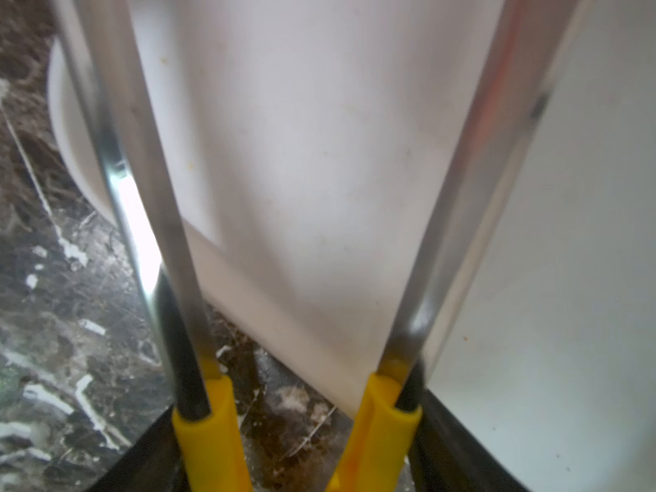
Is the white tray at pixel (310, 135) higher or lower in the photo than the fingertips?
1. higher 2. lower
1.
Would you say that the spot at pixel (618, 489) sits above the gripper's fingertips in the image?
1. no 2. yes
1.
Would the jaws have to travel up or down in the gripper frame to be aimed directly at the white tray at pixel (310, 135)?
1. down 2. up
2.
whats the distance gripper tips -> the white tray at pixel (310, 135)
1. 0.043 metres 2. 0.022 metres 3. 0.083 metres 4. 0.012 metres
3.
